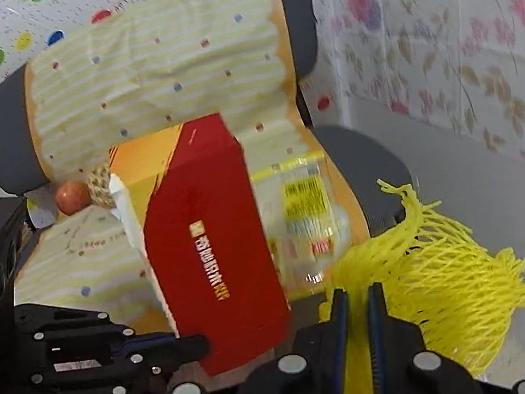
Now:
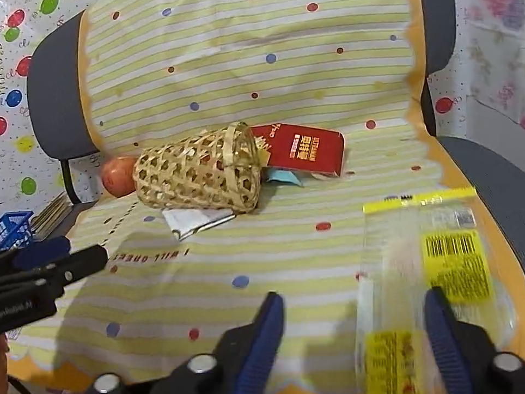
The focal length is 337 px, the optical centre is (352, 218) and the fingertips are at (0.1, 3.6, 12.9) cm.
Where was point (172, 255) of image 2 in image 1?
[122, 234]
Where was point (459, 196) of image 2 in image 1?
[313, 159]
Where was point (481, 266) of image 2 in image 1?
[320, 195]
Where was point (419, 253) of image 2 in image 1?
[281, 196]
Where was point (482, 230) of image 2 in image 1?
[324, 175]
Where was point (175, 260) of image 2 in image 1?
[124, 237]
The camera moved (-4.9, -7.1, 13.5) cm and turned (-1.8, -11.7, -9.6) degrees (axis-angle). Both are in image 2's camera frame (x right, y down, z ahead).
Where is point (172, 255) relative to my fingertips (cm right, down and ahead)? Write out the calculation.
Match in image 1: (122, 234)
Lens distortion: too large to triangulate
Depth ≈ 29.2 cm
Right of the camera ≈ -17.5 cm
Down from the camera ≈ 3.6 cm
From the fingertips = (right, down, depth) - fingertips = (-17.5, 3.6, 29.2) - (0.1, 3.6, 12.9) = (-17.6, 0.0, 16.3) cm
If I closed now, would that point be between the fingertips? no
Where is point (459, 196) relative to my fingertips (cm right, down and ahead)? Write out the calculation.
Match in image 1: (313, 159)
Lens distortion: too large to triangulate
Depth ≈ 29.3 cm
Right of the camera ≈ 9.7 cm
Down from the camera ≈ -2.0 cm
From the fingertips = (right, down, depth) - fingertips = (9.7, -2.0, 29.3) - (0.1, 3.6, 12.9) = (9.6, -5.6, 16.4) cm
If I closed now, would that point be between the fingertips? no
